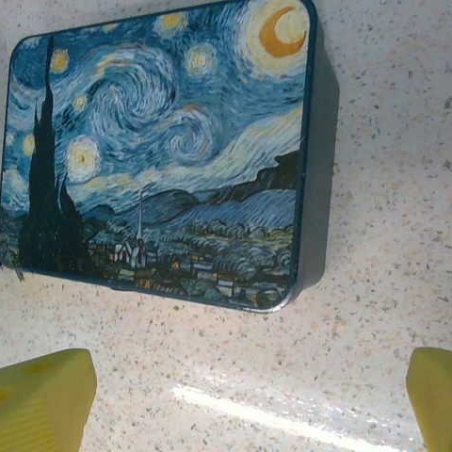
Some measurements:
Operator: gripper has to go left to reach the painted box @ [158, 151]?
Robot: yep
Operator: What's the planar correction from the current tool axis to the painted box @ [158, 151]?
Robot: 4.0 cm left, then 3.1 cm up
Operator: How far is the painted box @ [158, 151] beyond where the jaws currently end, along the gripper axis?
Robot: about 9.5 cm
